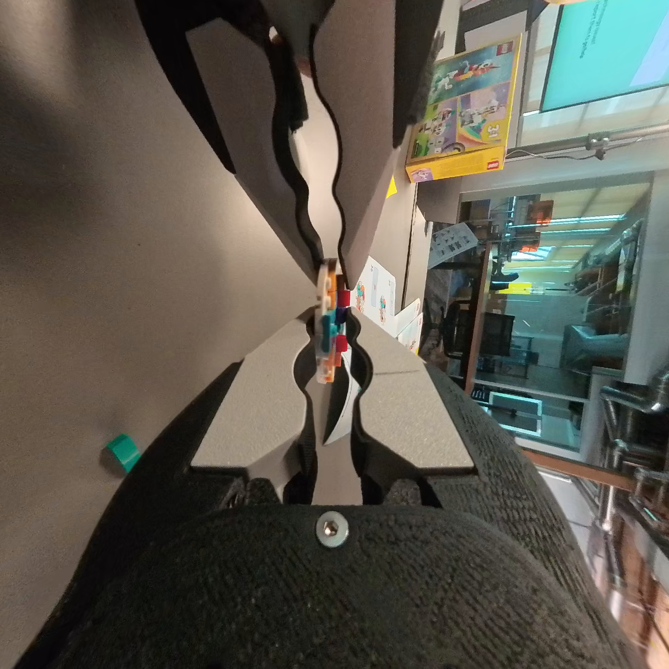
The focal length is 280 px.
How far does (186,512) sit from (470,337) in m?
2.56

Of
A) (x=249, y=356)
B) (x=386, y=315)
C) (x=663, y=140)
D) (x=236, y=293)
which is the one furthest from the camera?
(x=663, y=140)

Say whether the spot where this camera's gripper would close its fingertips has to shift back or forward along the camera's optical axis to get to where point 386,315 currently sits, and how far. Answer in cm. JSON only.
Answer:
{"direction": "forward", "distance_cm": 29.0}

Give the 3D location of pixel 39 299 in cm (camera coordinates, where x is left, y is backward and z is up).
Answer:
(11.8, -11.2, 1.4)

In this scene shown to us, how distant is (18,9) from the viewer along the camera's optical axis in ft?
0.33

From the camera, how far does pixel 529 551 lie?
5.1 cm

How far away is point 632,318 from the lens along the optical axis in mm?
3822

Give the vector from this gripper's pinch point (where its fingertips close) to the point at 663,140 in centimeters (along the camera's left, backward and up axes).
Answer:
(-418.1, -341.6, 244.8)

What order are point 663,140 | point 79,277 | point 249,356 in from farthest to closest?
point 663,140 > point 79,277 > point 249,356

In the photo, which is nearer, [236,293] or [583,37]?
[236,293]

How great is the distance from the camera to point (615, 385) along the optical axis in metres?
4.49

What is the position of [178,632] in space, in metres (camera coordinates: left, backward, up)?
(0.022, -0.039, -0.042)

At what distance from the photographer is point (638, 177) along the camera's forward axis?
3855mm

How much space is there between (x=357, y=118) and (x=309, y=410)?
0.317 feet

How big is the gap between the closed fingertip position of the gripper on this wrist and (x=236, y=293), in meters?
0.08

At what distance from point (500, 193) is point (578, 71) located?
141.69 inches

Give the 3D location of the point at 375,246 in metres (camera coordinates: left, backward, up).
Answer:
(-0.057, -0.394, 0.123)

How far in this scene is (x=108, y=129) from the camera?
0.411 feet

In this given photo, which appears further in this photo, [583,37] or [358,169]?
[583,37]

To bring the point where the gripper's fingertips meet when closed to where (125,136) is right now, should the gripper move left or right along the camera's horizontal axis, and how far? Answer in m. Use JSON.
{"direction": "left", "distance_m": 0.097}

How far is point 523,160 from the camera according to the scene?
14.229 feet

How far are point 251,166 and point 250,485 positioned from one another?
0.11 meters

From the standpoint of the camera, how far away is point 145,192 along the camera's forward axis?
14.0 cm

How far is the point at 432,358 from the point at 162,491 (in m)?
4.76

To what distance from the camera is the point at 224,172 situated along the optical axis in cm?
17.7

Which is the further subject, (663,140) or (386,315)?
(663,140)
